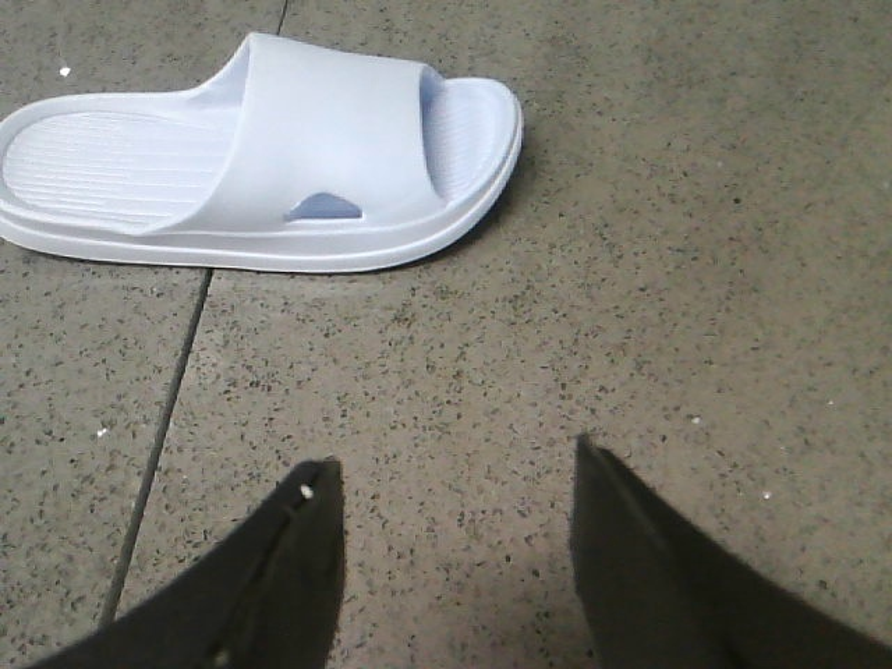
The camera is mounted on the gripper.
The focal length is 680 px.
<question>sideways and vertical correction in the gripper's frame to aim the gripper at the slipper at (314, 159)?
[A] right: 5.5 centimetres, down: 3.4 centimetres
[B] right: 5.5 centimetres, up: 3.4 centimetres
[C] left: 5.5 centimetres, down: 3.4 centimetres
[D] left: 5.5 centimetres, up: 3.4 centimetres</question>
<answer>D</answer>
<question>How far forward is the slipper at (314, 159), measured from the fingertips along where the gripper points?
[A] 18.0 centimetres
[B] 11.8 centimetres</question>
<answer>A</answer>
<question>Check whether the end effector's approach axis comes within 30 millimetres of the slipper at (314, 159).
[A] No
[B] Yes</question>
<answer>A</answer>
